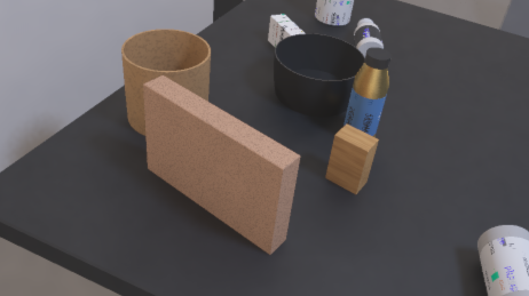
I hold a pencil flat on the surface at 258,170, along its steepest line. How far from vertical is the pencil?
0 deg
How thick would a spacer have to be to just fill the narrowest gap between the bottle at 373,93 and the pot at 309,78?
0.021 m
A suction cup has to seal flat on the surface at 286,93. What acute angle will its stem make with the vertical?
82 deg
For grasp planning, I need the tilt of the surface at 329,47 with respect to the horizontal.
87 deg
